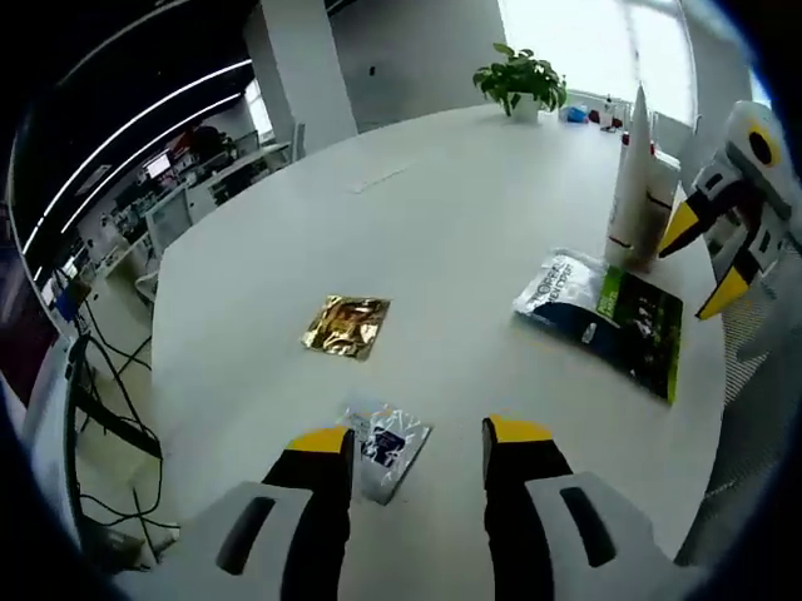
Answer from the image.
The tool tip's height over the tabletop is 4.3 centimeters.
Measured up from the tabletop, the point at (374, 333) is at 0.0 centimeters.
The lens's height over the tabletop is 16.5 centimeters.
